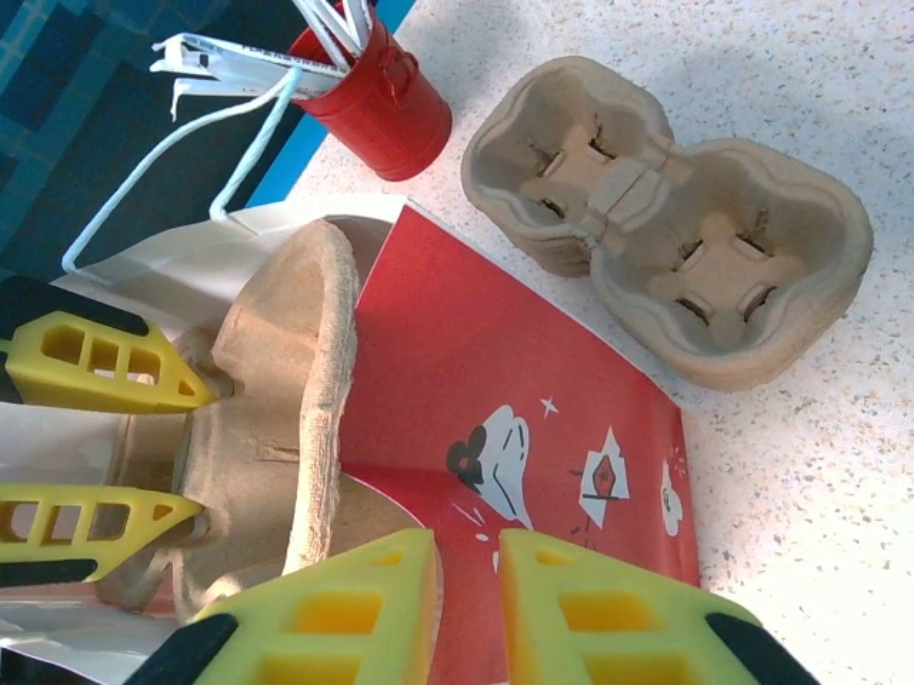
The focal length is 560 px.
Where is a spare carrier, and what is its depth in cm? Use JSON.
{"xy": [671, 257], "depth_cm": 30.0}
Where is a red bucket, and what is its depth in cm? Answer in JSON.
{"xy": [373, 102], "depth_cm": 42.7}
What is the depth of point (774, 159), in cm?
25.3
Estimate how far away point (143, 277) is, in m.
0.193
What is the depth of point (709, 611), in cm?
6.3
